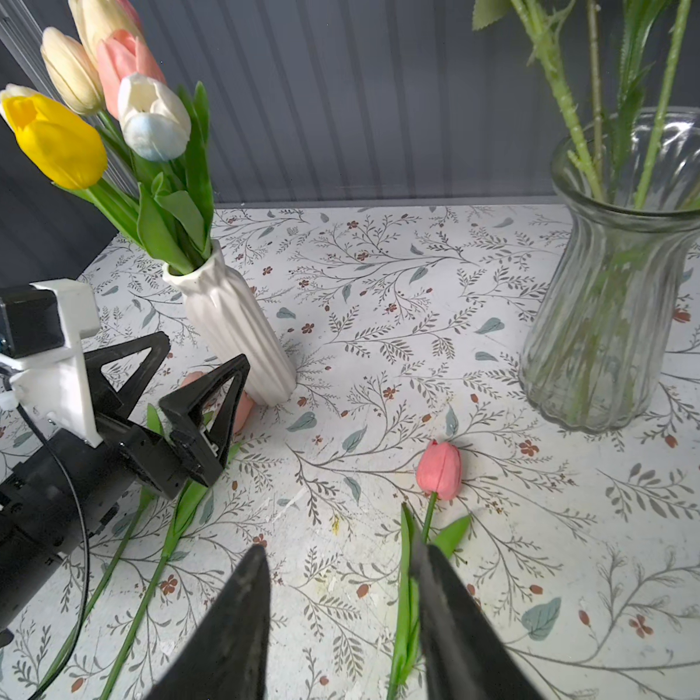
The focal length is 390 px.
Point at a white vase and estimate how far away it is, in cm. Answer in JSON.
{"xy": [226, 317], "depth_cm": 34.0}
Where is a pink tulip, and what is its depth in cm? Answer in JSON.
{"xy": [125, 56], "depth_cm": 19.8}
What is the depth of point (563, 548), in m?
0.29
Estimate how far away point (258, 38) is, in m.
0.52
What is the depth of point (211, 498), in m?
0.40
